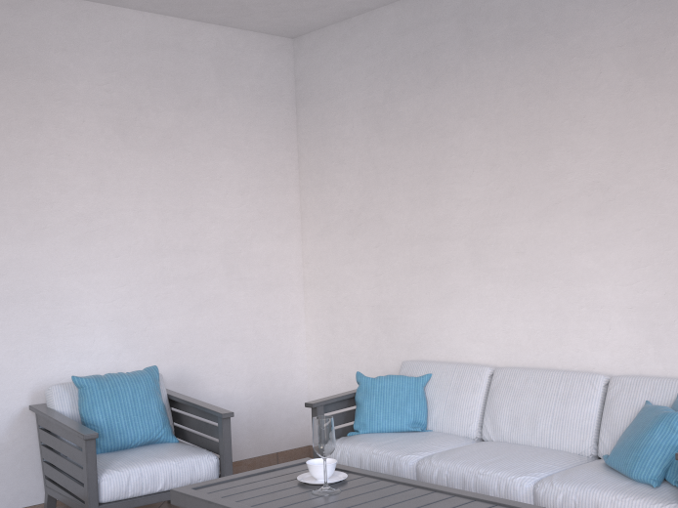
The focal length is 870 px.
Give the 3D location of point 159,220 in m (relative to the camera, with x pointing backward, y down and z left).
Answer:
(-5.24, -0.20, 1.08)

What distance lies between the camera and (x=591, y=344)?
4314mm

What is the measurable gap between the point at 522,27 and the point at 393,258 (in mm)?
1549

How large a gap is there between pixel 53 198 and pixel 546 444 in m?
2.93

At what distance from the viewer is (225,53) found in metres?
5.62

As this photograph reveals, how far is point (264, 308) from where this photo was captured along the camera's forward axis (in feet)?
18.8

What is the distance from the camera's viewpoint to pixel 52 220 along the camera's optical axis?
479 cm

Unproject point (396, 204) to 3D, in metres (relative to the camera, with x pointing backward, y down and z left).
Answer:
(-5.30, -0.30, -0.35)

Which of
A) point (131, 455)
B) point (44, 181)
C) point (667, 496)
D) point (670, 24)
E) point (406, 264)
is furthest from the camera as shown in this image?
point (406, 264)

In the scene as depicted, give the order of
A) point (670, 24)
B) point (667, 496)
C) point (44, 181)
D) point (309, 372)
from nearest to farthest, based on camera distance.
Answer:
point (667, 496) → point (670, 24) → point (44, 181) → point (309, 372)

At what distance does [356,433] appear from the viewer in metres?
4.68

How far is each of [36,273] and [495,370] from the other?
253 cm

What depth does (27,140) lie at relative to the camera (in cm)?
472

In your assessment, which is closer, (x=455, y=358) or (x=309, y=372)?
(x=455, y=358)

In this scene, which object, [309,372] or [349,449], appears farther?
[309,372]

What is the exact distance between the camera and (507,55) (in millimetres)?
4665

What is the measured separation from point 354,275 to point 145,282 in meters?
1.33

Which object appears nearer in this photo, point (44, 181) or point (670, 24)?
point (670, 24)

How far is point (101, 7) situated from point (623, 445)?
145 inches

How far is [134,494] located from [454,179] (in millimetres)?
2426

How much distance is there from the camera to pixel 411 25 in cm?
518

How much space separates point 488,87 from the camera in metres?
4.76

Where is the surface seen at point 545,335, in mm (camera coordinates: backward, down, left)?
(-4514, 426, -1078)
